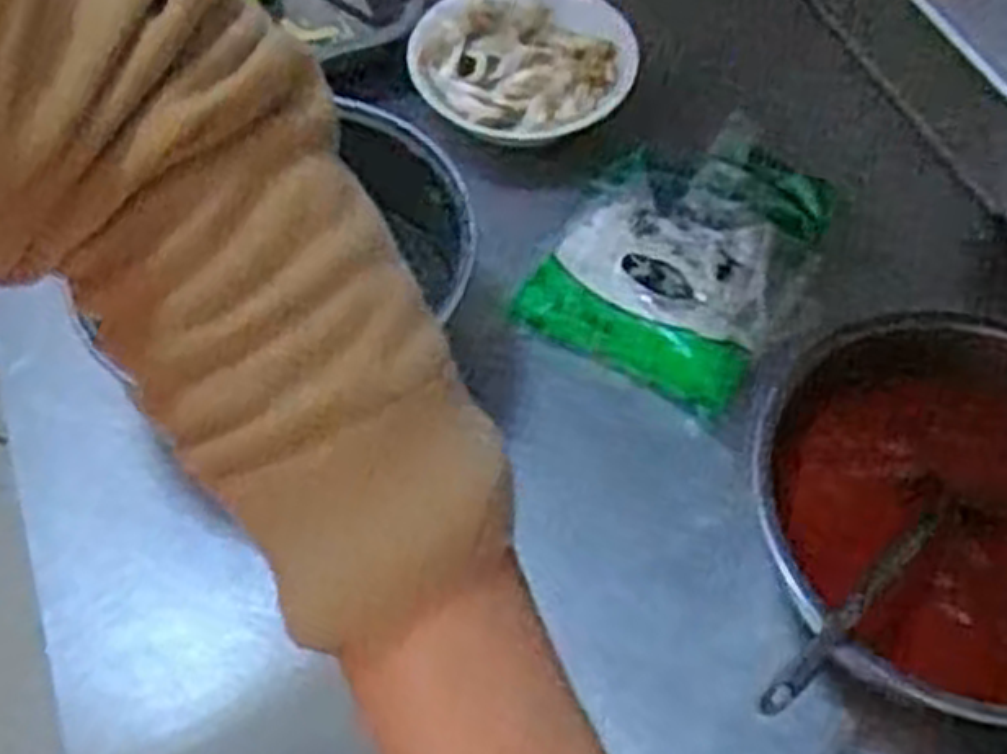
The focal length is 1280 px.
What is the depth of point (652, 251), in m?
0.733
